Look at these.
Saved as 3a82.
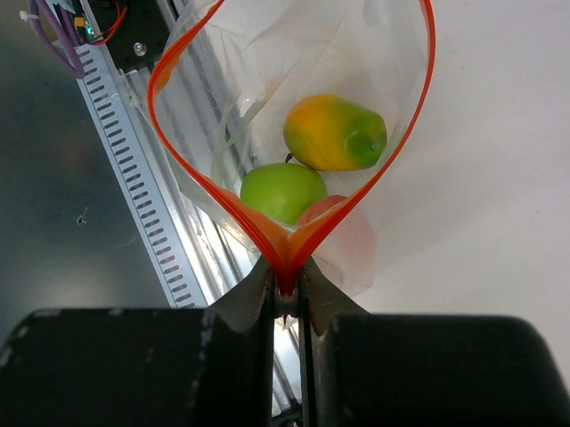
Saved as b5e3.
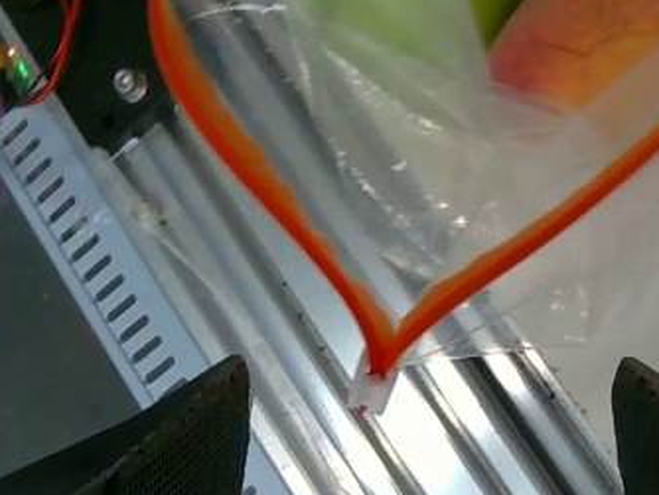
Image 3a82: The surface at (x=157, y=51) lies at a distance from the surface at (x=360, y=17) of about twenty-four centimetres.
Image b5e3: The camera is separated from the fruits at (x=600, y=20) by twenty-four centimetres.
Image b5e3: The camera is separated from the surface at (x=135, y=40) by thirty-six centimetres.
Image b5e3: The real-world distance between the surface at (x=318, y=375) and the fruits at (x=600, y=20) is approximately eighteen centimetres.
